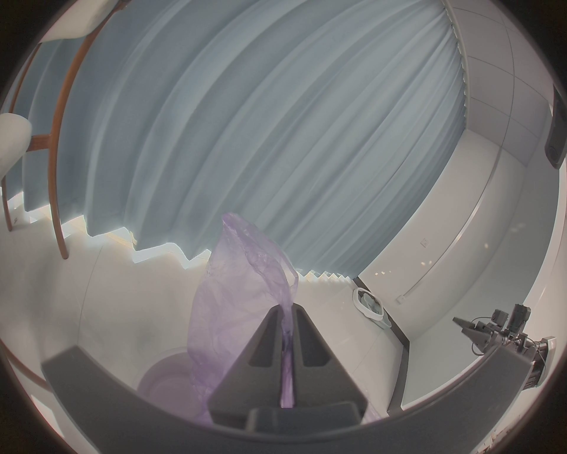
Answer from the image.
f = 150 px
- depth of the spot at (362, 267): 158.6 centimeters
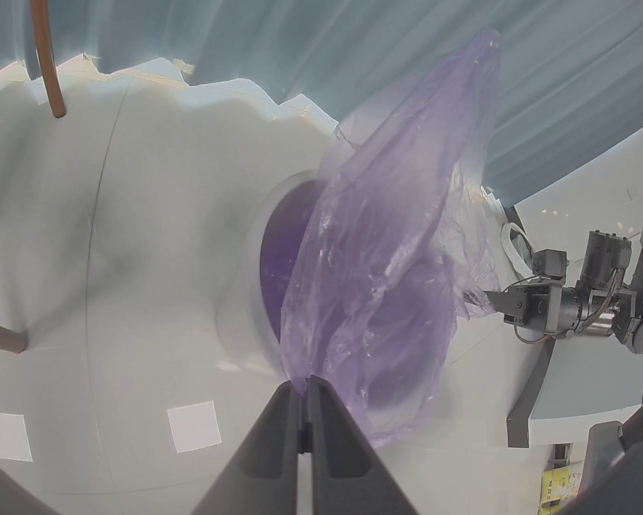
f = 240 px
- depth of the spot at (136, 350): 25.8 centimeters
